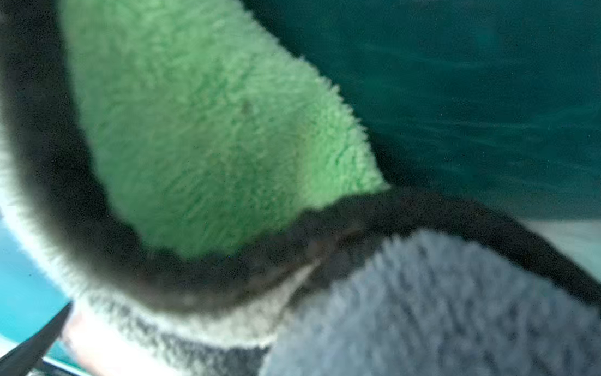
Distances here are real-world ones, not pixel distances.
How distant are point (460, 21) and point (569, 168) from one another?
34 millimetres

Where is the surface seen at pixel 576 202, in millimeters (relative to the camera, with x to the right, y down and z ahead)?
(53, 3, 66)

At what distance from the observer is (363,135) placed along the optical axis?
0.075 meters

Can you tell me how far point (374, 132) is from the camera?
0.074 m

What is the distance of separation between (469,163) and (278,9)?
4.6cm

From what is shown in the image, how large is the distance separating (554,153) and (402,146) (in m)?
0.028

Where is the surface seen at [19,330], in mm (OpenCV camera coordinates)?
(-275, 129, 417)

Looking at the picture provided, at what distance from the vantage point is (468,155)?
69 millimetres

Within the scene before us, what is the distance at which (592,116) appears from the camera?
0.177 feet

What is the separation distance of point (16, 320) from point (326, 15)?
443 millimetres

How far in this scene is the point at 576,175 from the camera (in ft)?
0.203

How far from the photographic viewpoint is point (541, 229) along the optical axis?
0.240 ft

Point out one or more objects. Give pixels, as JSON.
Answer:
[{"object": "cloth", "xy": [186, 98]}]

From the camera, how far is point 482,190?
73 mm

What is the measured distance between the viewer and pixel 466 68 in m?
0.057
